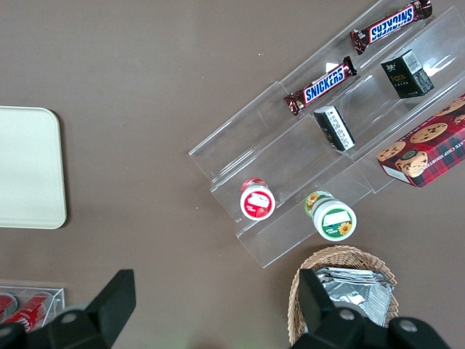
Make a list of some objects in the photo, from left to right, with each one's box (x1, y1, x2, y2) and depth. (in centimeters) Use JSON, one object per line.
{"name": "clear plastic bin", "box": [189, 0, 433, 182], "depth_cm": 58.6}
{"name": "clear plastic tiered shelf", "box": [190, 0, 465, 267], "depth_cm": 59.1}
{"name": "clear plastic bin", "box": [211, 8, 465, 221], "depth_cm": 58.3}
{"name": "clear plastic bin", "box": [236, 158, 373, 268], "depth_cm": 59.1}
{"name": "white red-labeled container", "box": [240, 177, 275, 221], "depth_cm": 40.4}
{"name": "chocolate bar", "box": [284, 57, 357, 116], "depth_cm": 50.9}
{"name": "wicker basket", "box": [288, 245, 399, 345], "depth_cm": 62.0}
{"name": "white red-labeled container", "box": [304, 190, 357, 241], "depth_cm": 37.1}
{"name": "silver foil packet", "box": [315, 268, 394, 326], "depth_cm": 58.0}

